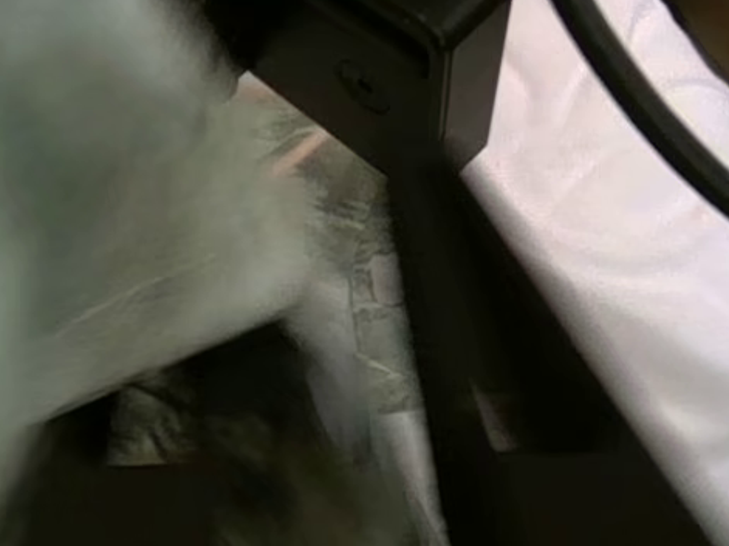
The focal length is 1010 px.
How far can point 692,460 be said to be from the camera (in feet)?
1.332

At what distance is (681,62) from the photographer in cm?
49.6

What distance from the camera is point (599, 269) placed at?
420 millimetres

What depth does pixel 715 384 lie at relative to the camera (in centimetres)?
41.9

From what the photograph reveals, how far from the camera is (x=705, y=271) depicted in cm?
44.3

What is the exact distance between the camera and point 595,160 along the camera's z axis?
1.459ft

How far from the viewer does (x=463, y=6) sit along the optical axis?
0.434 feet

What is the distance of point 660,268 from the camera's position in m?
0.433
